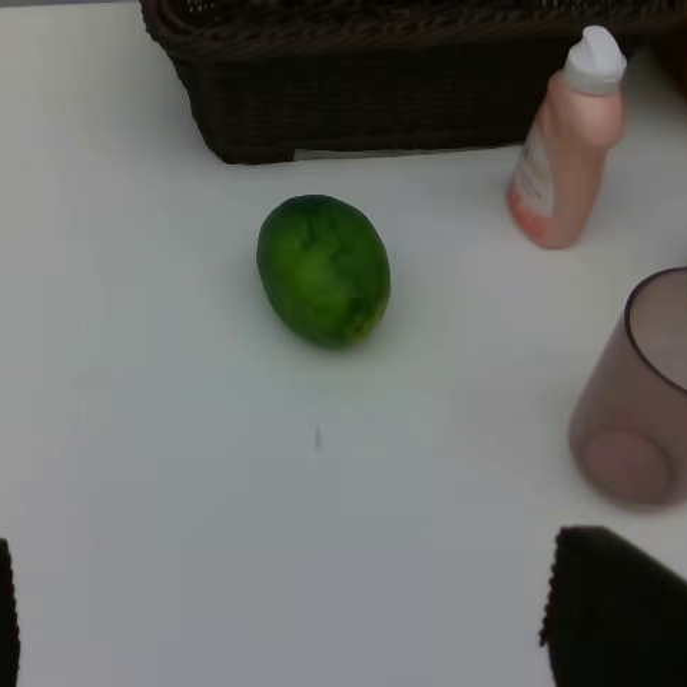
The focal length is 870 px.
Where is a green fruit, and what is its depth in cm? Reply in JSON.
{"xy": [324, 271], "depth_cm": 42.0}
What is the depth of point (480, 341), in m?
0.457
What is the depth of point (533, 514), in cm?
39.8
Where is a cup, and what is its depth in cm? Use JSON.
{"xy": [650, 402], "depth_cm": 33.7}
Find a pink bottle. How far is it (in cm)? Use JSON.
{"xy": [564, 159], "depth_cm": 44.6}
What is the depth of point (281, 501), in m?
0.401
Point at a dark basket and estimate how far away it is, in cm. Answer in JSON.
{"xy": [392, 100], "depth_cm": 49.6}
